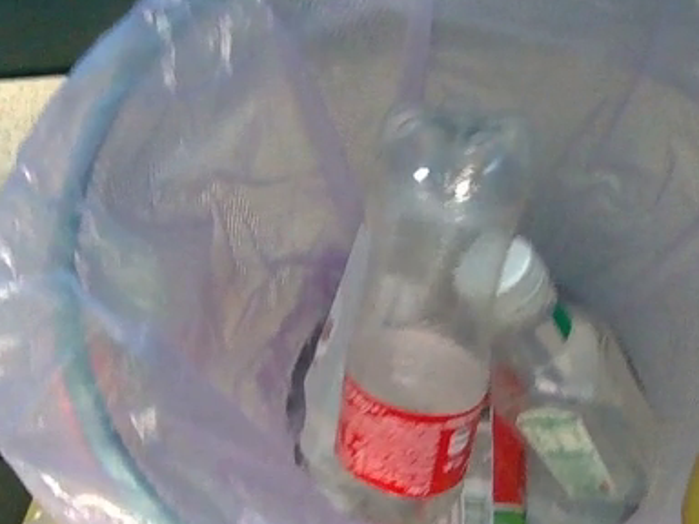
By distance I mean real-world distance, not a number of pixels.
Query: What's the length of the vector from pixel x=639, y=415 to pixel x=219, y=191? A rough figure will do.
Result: Roughly 25 cm
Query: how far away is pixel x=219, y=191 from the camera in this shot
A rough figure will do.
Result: Roughly 28 cm
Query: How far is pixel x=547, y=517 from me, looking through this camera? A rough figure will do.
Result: Roughly 41 cm
